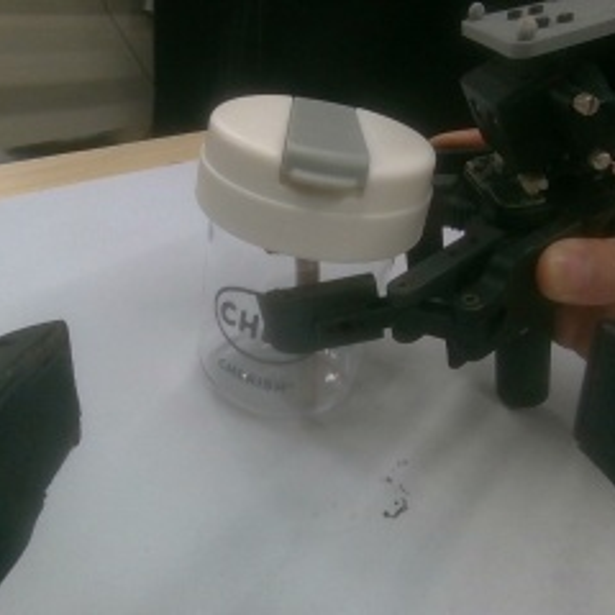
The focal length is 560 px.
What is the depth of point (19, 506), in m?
0.07
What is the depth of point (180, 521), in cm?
19.2
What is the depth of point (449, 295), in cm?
17.3
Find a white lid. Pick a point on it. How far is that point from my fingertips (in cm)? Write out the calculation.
Where the fingertips would meet: pixel (319, 344), depth ≈ 11.4 cm
White lid: pixel (316, 180), depth ≈ 15.9 cm
Forward = object depth - fingertip depth = 15.9 - 11.4 = 4.5 cm
Right of the fingertips ≈ 0.3 cm
Down from the fingertips ≈ -4.4 cm
Distance = sqrt(forward^2 + right^2 + down^2) = sqrt(4.5^2 + 0.3^2 + (-4.4)^2) = 6.3 cm
